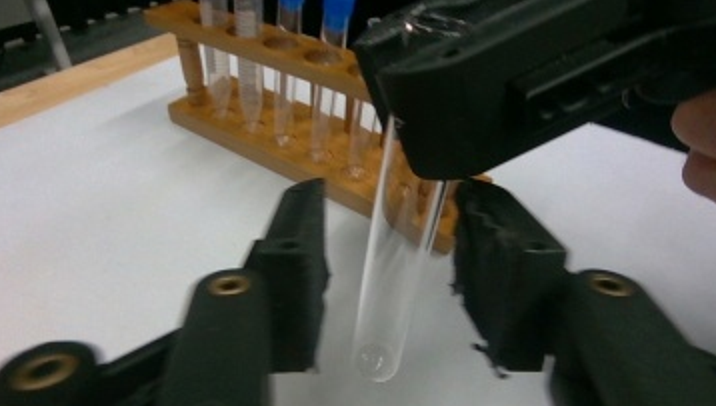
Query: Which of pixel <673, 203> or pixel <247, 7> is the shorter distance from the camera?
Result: pixel <247, 7>
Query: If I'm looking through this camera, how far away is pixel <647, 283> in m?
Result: 0.251
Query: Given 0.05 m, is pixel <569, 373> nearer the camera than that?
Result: no
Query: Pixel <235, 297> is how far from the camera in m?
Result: 0.069
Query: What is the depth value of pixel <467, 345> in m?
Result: 0.213
